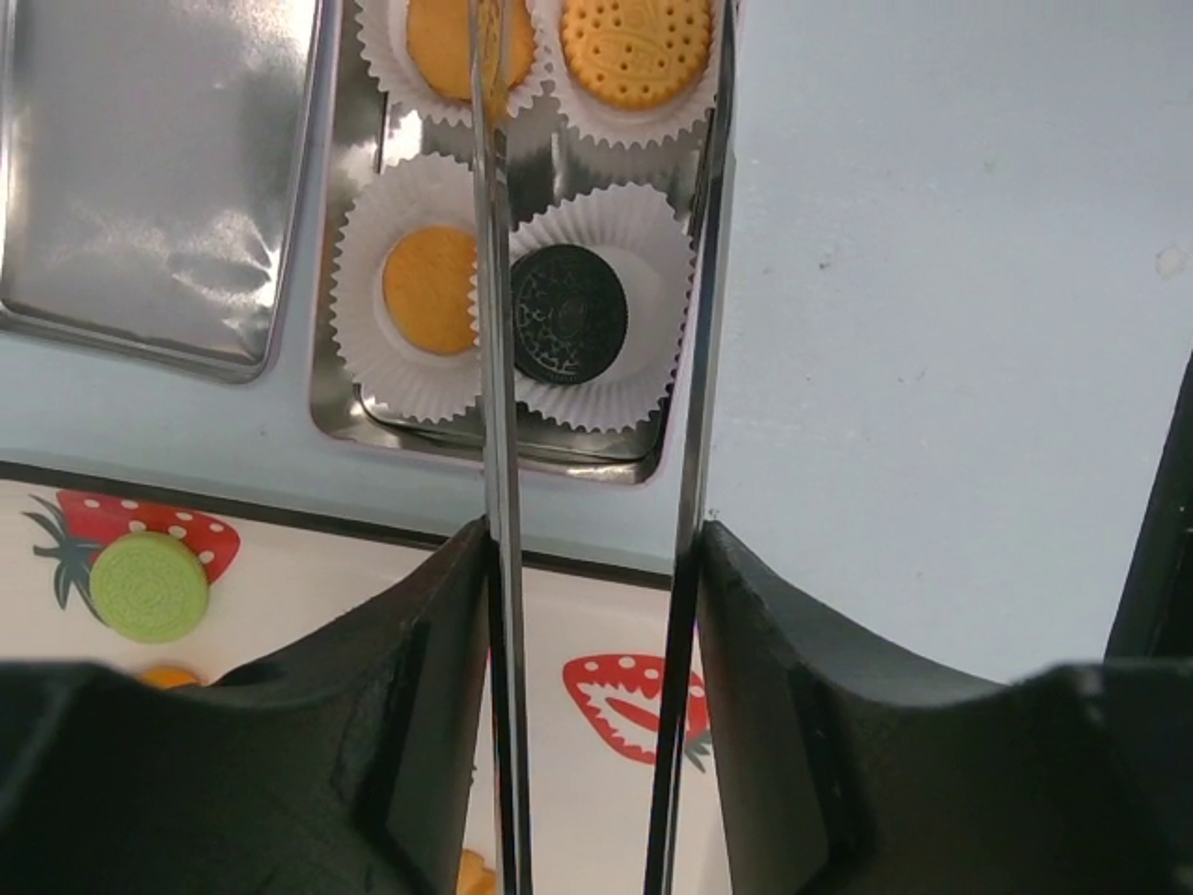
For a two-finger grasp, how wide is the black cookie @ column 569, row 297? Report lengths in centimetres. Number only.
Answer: 3.8
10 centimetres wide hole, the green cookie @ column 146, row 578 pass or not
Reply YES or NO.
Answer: YES.
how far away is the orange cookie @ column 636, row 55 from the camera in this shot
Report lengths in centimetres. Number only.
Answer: 23.1
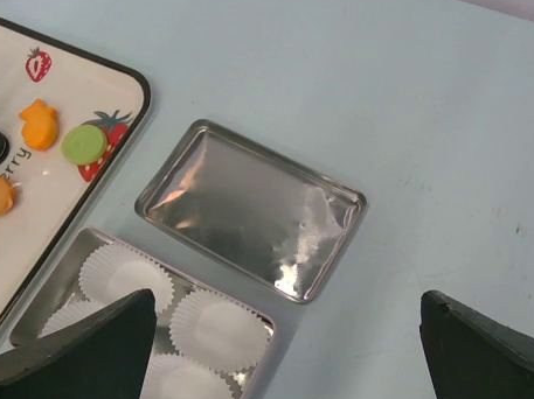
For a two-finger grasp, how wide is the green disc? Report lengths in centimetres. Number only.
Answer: 4.4
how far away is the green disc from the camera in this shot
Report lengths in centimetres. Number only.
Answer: 45.6
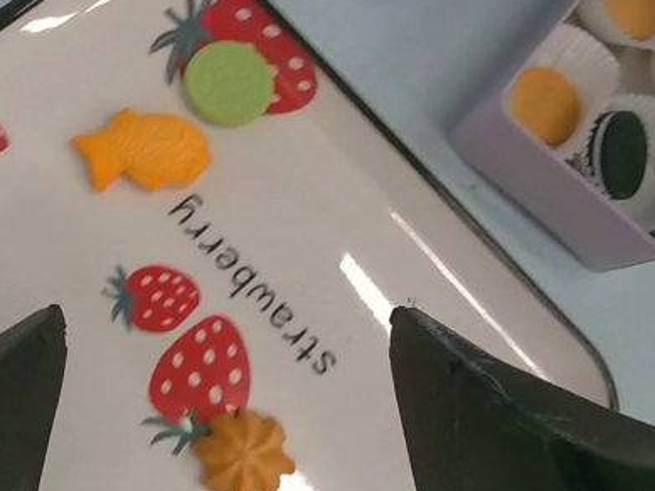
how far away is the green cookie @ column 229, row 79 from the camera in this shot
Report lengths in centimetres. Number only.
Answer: 32.7
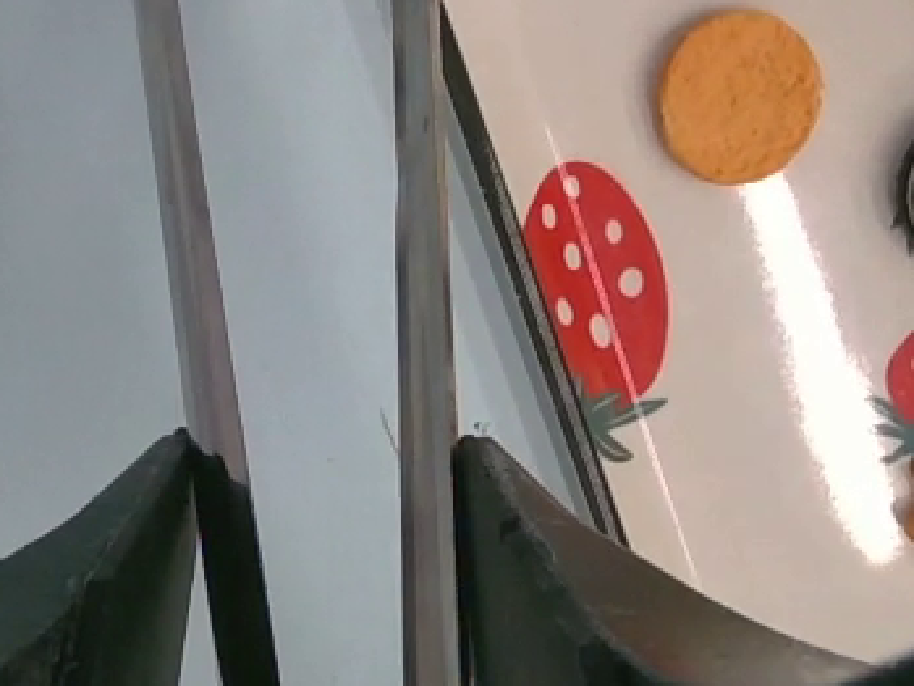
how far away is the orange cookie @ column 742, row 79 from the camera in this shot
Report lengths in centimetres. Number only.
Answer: 26.2
